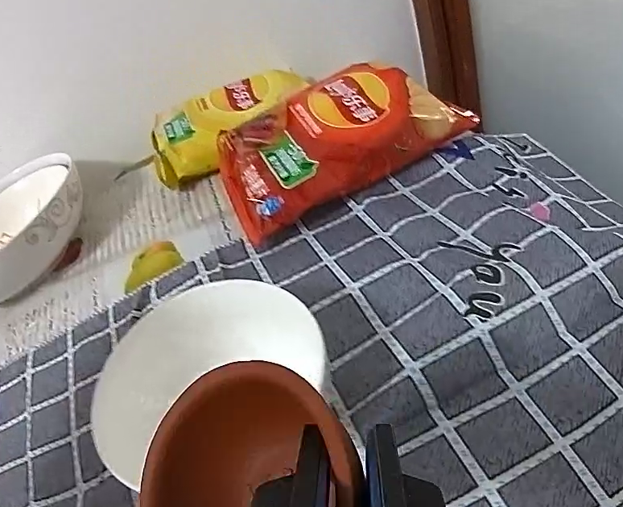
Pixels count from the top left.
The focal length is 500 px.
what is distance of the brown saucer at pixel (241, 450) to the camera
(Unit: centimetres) About 12.7 centimetres.
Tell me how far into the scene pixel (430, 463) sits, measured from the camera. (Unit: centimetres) About 21.7 centimetres.
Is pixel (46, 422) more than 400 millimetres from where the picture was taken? No.
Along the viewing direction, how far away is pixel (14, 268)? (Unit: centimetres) About 38.4 centimetres.
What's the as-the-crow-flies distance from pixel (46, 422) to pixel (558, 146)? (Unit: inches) About 21.6 inches.
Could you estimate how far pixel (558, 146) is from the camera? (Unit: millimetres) About 490 millimetres.
